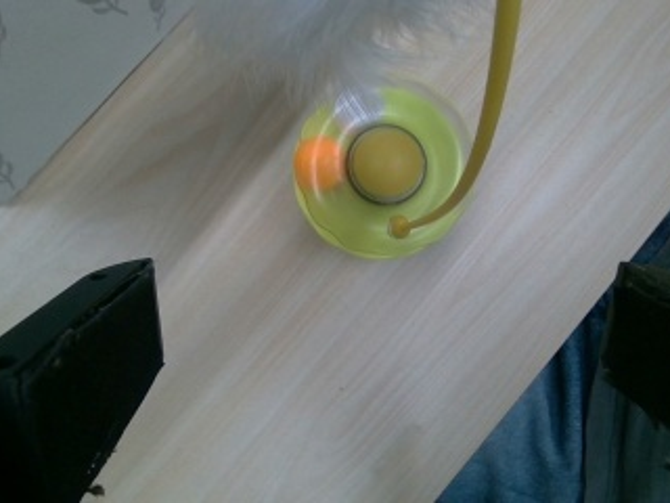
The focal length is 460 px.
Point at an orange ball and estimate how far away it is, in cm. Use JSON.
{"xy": [317, 164], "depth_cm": 21.0}
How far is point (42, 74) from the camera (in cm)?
19.7
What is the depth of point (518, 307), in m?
0.272
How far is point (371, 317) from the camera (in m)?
0.265
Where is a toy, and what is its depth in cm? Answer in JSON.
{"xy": [382, 172], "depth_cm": 20.7}
